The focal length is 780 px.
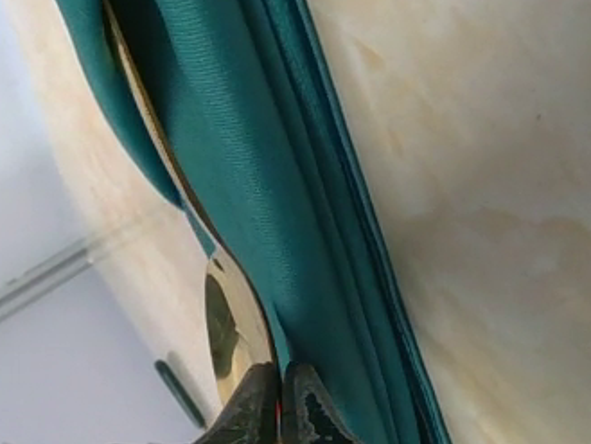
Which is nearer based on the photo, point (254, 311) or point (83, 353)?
point (254, 311)

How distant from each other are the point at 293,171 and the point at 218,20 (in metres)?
0.026

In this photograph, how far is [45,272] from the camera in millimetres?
968

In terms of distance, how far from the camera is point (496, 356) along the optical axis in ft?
0.428

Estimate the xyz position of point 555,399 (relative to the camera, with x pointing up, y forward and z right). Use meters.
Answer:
(-0.028, 0.120, 0.041)

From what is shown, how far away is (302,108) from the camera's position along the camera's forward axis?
128mm

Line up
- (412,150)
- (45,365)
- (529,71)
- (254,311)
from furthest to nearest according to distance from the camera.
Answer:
(45,365) → (254,311) → (412,150) → (529,71)

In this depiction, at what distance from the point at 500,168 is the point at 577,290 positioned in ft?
0.061

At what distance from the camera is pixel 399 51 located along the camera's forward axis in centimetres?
10.6

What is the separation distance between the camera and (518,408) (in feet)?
0.440

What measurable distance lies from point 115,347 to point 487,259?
912 millimetres

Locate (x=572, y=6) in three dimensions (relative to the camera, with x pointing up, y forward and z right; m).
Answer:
(0.021, 0.075, 0.027)

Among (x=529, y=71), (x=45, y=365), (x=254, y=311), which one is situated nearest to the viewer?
(x=529, y=71)

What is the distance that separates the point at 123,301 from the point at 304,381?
79.3cm

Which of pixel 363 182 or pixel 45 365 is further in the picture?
pixel 45 365

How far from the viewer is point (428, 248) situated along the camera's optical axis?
13.0cm

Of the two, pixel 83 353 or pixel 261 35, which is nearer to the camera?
pixel 261 35

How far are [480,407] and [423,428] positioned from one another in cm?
2.7

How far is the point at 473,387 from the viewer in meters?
0.146

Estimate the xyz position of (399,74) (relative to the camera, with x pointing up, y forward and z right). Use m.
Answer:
(0.020, 0.109, 0.015)

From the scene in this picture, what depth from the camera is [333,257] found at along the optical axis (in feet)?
0.443

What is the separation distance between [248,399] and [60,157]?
0.516 metres

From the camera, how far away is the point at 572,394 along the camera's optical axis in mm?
115
